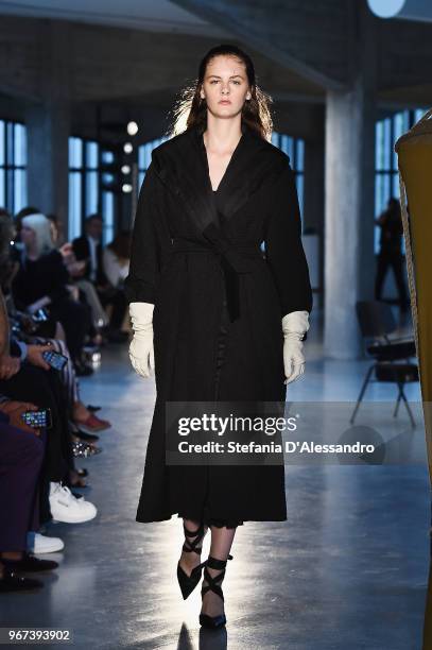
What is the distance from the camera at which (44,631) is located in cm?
379

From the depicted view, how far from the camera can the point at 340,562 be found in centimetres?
471

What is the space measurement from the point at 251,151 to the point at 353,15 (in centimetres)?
927

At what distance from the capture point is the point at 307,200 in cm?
2727

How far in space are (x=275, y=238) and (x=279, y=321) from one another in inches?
10.2

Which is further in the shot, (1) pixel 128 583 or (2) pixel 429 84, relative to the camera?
(2) pixel 429 84

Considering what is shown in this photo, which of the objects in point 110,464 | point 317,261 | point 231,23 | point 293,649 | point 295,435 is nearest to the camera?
point 293,649

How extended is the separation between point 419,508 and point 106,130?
20.2 metres

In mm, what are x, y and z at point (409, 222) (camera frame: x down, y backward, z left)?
(-153, -1881, -288)

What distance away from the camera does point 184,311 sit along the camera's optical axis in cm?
392

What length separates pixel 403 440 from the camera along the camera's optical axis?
25.4ft

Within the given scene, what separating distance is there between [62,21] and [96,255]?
4.57 m

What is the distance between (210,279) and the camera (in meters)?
3.89

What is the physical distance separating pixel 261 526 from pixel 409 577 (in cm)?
109

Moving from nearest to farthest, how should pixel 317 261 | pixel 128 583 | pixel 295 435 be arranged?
pixel 128 583
pixel 295 435
pixel 317 261

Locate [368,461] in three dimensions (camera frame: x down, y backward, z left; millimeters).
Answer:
(790, -7297, -885)

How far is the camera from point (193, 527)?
3.96 meters

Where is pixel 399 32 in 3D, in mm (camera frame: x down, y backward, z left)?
(-3048, -13141, -1914)

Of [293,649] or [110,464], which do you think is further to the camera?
[110,464]

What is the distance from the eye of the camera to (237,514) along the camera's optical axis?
3885 millimetres

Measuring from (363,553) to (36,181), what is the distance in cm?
1404

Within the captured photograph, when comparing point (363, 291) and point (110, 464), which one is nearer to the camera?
point (110, 464)

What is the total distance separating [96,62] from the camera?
59.8 feet
